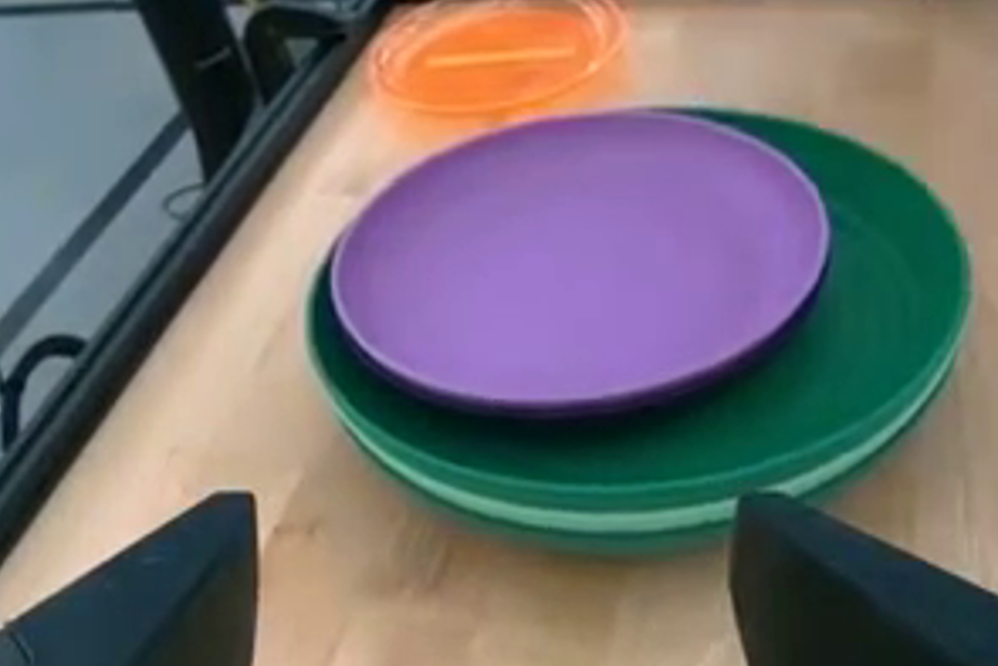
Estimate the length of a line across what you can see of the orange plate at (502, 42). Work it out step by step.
Actual span ≈ 15.8 cm
Edge pixels: (373, 49), (620, 49)
Span in pixels = 620 - 373 = 247 px
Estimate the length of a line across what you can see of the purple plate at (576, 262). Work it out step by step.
Actual span ≈ 18.8 cm
Edge pixels: (332, 286), (827, 241)
Span in pixels = sqrt((827 - 332)^2 + (286 - 241)^2) = 497 px
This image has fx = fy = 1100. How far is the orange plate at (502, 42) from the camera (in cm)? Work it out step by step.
Depth = focal length * actual span / span in pixels = 1100 * 15.8 / 247 = 70.4 cm
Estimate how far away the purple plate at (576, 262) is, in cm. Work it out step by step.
Depth = focal length * actual span / span in pixels = 1100 * 18.8 / 497 = 41.6 cm
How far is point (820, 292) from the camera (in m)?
0.41
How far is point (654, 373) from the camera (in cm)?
38.0
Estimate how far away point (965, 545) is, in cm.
36.6
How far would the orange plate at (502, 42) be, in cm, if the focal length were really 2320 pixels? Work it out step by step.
Depth = focal length * actual span / span in pixels = 2320 * 15.8 / 247 = 148.4 cm
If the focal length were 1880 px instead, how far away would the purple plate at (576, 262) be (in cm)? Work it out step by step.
Depth = focal length * actual span / span in pixels = 1880 * 18.8 / 497 = 71.1 cm
